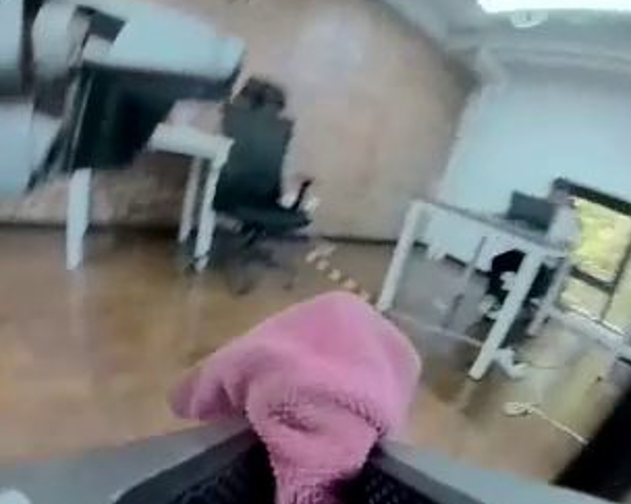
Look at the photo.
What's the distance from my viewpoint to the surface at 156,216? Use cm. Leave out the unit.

213.6

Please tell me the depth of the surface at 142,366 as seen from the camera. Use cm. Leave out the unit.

98.4

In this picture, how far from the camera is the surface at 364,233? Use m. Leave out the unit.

3.461

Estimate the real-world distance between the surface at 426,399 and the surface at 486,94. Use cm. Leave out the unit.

357.7

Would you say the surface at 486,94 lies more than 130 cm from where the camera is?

yes

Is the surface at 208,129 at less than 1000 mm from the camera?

no

